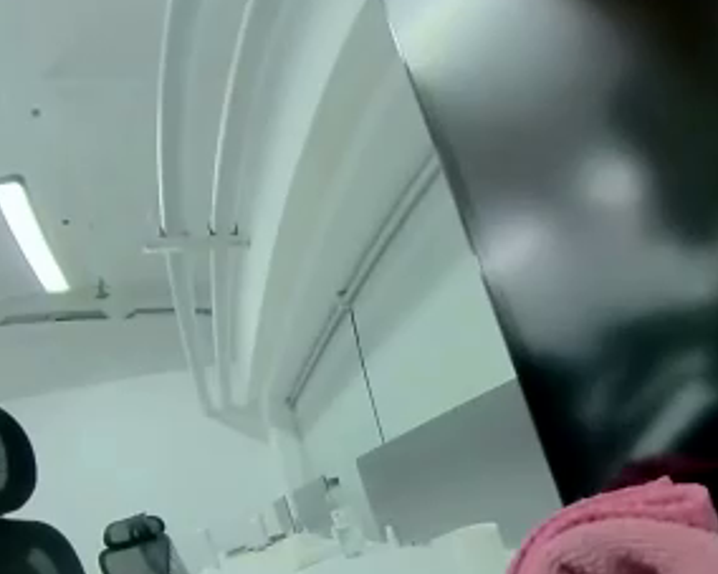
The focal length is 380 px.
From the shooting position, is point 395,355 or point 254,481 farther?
point 254,481

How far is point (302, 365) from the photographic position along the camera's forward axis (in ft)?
8.09

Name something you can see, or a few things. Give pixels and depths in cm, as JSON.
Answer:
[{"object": "cloth", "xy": [635, 555], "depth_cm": 5.6}]

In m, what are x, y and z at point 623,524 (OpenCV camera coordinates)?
(0.060, 0.054, 0.062)

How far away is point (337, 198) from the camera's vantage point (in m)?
1.35

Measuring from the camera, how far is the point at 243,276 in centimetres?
188.1

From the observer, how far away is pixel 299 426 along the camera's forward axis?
290.8 cm

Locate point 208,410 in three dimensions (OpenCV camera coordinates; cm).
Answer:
(-123.6, 89.7, 311.4)

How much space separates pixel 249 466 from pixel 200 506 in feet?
1.54

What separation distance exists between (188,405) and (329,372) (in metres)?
1.63

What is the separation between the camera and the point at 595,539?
6.4 cm

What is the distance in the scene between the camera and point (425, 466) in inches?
26.88

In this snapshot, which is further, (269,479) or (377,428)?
(269,479)

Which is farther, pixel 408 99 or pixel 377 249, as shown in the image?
pixel 377 249

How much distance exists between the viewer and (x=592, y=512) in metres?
0.07

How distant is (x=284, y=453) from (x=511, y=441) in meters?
2.75

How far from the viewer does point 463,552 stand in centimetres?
29.2
